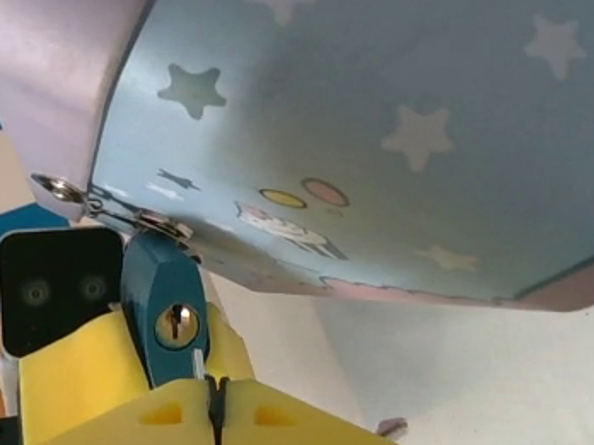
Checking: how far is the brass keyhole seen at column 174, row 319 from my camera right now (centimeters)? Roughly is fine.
13 cm

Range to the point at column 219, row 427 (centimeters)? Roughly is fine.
8 cm

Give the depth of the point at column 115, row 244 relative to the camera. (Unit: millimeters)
222 mm

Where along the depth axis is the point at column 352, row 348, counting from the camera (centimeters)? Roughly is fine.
42 cm

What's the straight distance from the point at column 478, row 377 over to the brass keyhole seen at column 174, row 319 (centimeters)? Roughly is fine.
19 cm

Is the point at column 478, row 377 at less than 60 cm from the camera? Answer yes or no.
Yes

